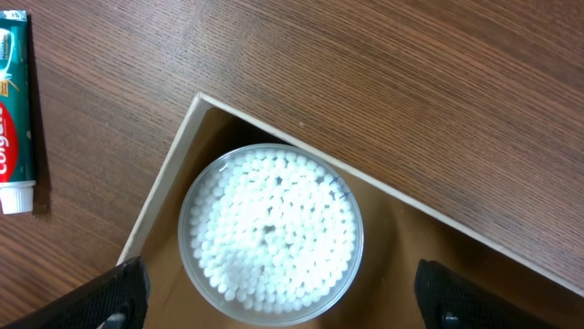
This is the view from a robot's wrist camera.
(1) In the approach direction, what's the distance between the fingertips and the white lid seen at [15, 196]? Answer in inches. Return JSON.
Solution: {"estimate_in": 4.1}
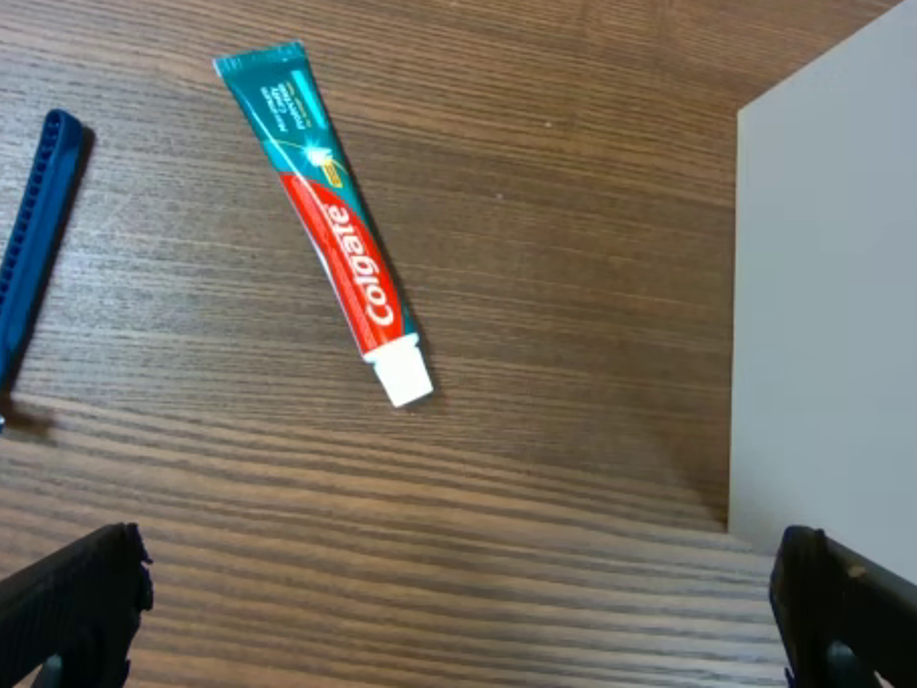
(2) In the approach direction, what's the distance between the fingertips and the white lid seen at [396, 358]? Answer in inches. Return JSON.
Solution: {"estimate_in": 5.4}
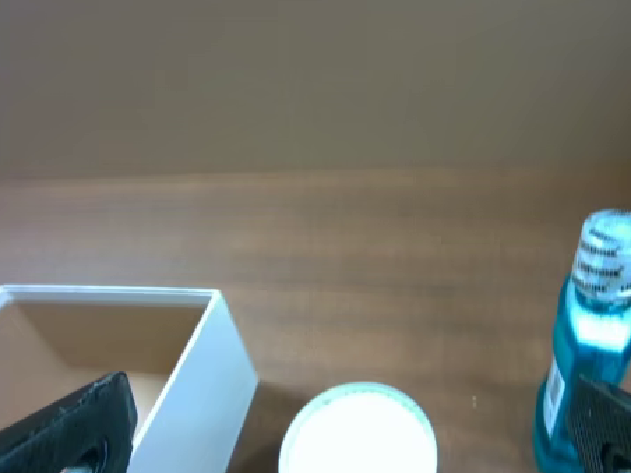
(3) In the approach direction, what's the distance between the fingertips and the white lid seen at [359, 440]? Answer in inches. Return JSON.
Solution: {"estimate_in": 3.7}
